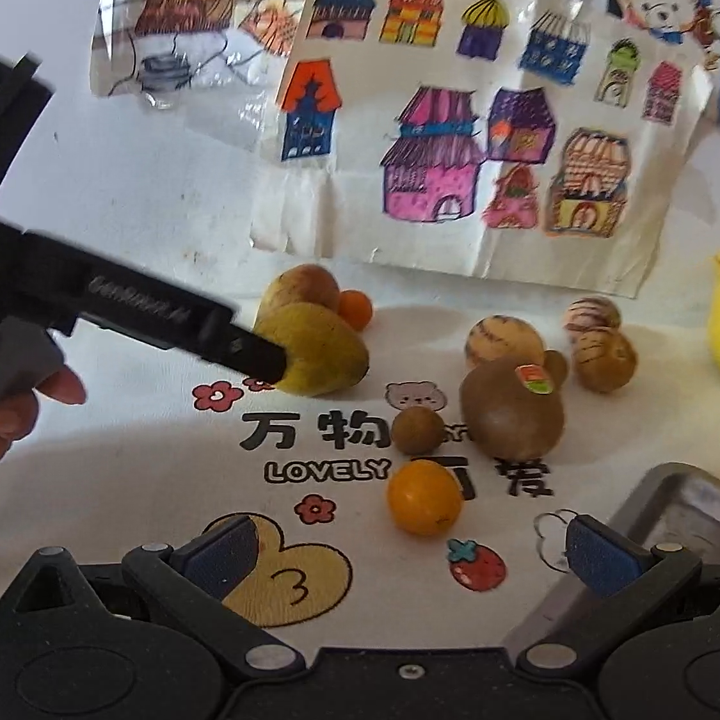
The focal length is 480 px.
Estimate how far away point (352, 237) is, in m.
0.348
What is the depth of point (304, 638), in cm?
16.6
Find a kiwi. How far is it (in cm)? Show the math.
Position in the image: (514, 423)
Edges: (501, 357), (523, 461)
Apparent span = √((523 - 501)² + (461 - 357)²) = 106 px
True span ≈ 5.8 cm
Distance from the camera = focal length · true span / apparent span = 480 · 5.8 / 106 = 26.3 cm
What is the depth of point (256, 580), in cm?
18.3
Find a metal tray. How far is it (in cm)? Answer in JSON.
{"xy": [681, 504], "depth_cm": 25.0}
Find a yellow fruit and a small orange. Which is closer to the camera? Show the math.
Yellow fruit: pixel (326, 354), depth ≈ 26.0 cm
Small orange: pixel (425, 498), depth ≈ 20.4 cm
Comparison: 20.4 < 26.0
Closer to the camera: small orange
